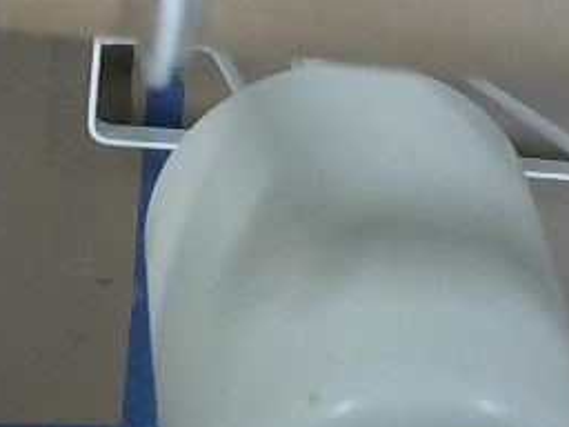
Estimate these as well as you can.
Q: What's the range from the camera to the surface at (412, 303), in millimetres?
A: approx. 131 millimetres
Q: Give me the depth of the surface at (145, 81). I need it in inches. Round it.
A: approx. 10 inches
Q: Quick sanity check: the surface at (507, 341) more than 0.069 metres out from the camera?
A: yes
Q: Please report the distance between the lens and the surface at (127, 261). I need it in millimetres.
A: approx. 283 millimetres
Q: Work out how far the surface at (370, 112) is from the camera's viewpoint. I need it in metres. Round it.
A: approx. 0.17 metres
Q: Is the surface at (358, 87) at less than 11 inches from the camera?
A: yes
